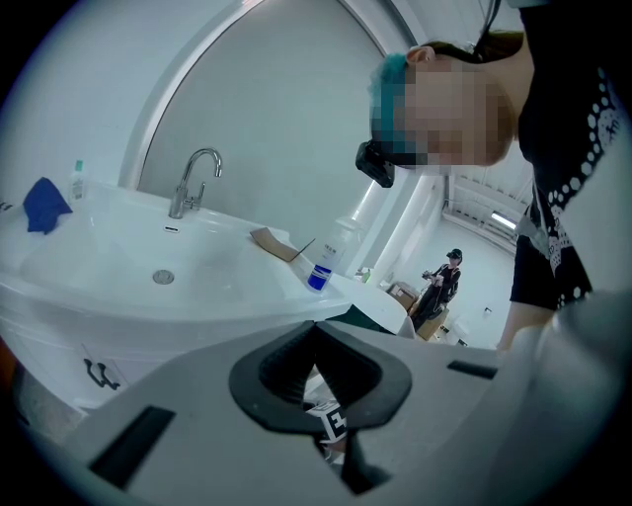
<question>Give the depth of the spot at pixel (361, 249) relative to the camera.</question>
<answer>146.0 centimeters</answer>
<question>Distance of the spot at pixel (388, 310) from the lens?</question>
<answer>107.0 centimeters</answer>
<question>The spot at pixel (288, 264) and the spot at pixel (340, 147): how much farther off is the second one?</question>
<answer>37.8 centimeters</answer>
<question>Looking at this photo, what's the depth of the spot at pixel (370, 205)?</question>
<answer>138.4 centimeters</answer>
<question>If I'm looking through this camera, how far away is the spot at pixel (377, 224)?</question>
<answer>141.6 centimeters</answer>
